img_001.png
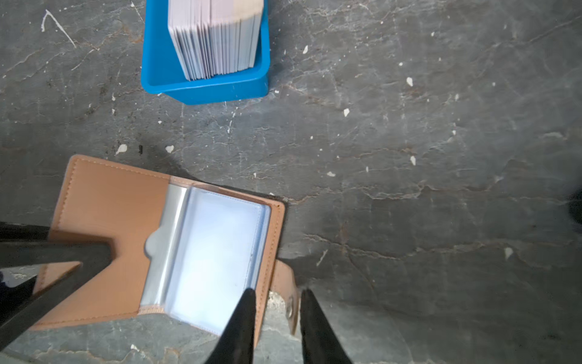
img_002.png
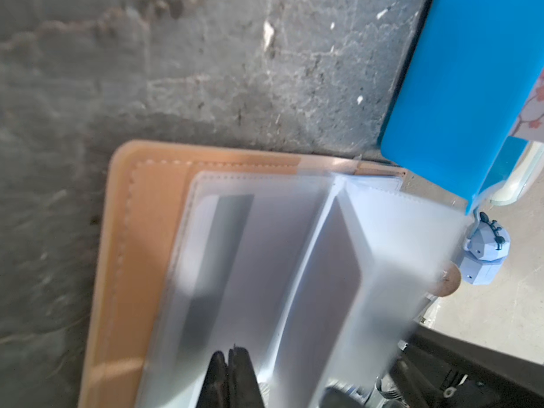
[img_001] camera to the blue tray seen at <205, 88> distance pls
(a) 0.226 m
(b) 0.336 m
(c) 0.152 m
(c) 0.152 m
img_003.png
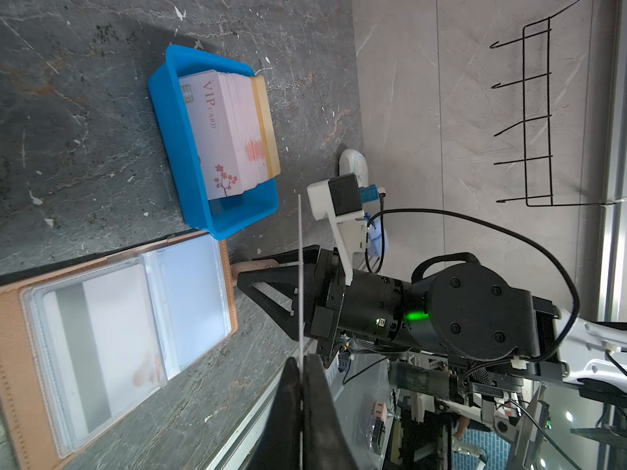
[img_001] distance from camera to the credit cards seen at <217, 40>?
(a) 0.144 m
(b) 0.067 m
(a) 0.144 m
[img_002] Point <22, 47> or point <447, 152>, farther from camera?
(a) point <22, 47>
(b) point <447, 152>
(b) point <447, 152>
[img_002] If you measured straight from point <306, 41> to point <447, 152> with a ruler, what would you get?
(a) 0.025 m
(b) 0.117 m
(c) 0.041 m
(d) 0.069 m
(d) 0.069 m
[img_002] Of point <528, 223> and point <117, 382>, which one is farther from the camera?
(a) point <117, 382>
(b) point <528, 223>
(b) point <528, 223>
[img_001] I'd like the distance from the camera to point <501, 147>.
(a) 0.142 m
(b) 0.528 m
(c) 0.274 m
(a) 0.142 m
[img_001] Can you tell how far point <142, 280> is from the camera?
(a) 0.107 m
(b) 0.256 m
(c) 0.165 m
(c) 0.165 m
